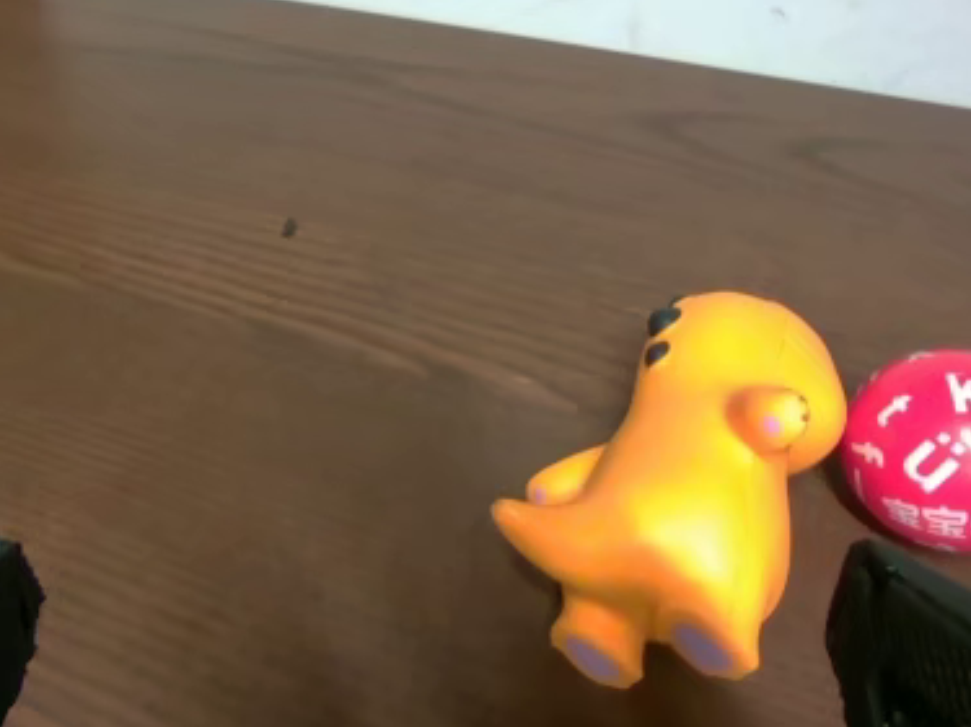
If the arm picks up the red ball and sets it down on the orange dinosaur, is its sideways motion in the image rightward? no
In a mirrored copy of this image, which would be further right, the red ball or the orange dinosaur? the orange dinosaur
